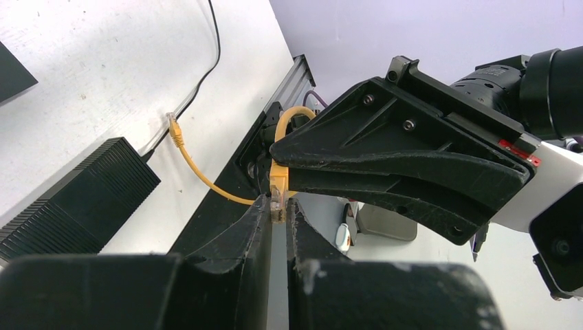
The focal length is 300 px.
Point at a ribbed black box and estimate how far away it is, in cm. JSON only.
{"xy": [69, 223], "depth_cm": 25.7}
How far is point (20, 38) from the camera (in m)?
0.26
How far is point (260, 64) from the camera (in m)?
0.59
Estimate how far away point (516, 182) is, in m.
0.14
